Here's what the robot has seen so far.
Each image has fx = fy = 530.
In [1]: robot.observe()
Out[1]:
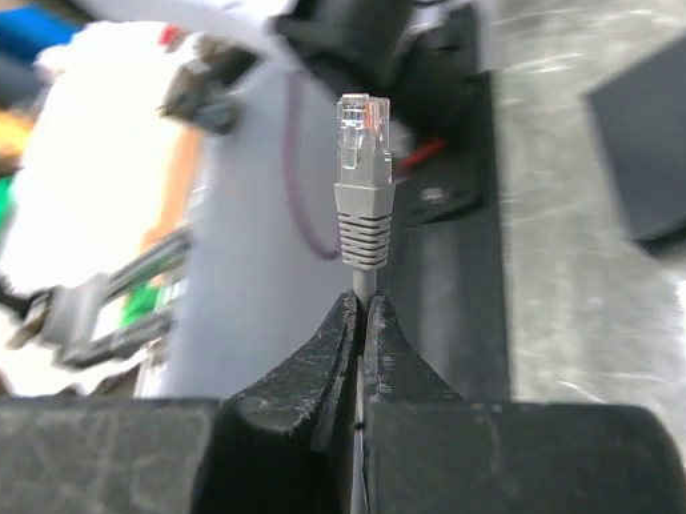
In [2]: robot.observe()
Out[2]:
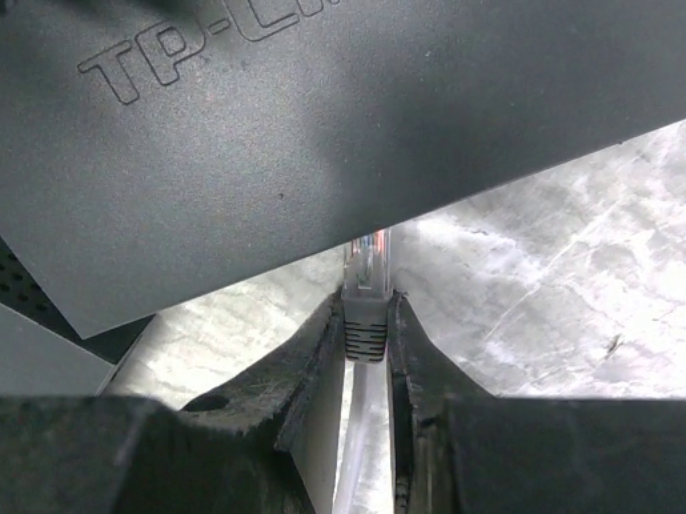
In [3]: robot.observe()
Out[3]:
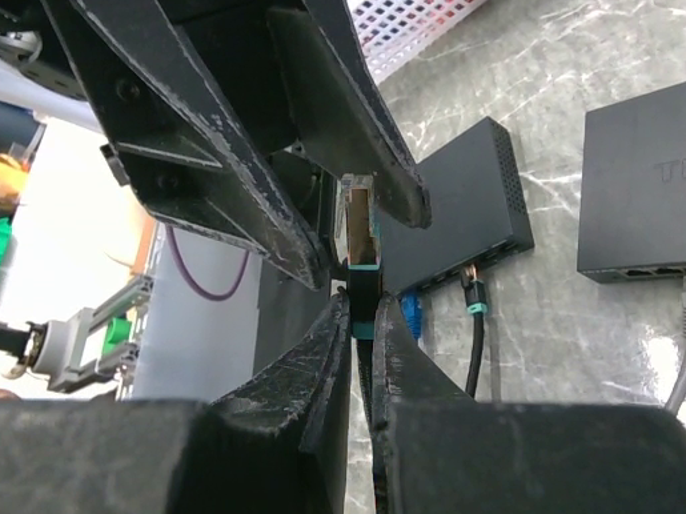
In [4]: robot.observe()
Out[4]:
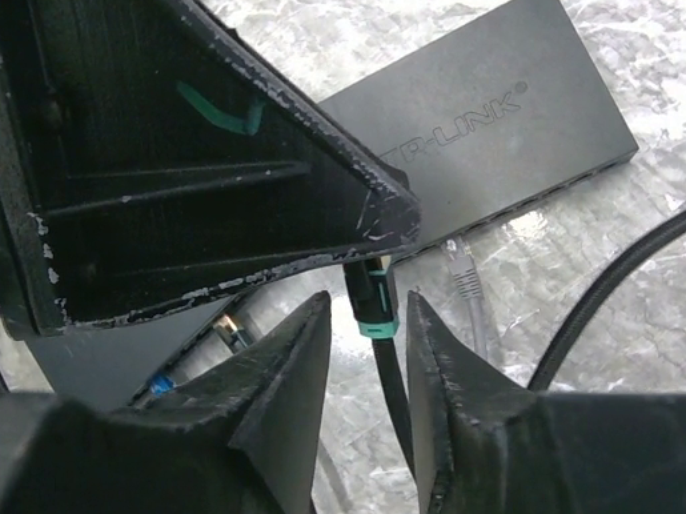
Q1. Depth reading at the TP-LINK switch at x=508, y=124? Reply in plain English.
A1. Maybe 0.26 m.

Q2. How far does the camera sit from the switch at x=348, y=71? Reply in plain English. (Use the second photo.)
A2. The depth is 0.10 m.

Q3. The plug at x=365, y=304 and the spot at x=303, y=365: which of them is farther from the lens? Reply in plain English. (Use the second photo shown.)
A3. The more distant is the plug at x=365, y=304.

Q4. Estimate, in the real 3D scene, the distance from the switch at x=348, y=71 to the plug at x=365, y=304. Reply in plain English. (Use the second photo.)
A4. approx 0.07 m

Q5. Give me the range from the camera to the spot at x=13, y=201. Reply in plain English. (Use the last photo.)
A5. Its depth is about 0.09 m.

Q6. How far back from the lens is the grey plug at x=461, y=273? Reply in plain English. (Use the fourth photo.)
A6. Somewhere near 0.27 m.

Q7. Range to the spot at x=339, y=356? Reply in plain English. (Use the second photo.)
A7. 0.12 m, roughly.

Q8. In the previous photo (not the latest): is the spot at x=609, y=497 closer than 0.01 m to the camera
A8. no

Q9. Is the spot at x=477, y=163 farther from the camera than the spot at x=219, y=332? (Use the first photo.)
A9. no

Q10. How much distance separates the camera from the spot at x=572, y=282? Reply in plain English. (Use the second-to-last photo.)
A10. Approximately 0.30 m.

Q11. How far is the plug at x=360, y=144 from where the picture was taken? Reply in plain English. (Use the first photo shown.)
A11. Close to 0.13 m.

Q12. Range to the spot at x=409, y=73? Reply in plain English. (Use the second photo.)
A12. It's roughly 0.10 m from the lens.

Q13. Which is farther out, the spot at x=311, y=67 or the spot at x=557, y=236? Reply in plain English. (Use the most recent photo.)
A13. Looks like the spot at x=311, y=67.

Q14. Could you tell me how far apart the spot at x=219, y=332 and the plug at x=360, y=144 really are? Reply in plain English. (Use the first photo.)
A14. My estimate is 0.51 m.

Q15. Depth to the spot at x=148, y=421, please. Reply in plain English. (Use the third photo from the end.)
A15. Roughly 0.04 m.

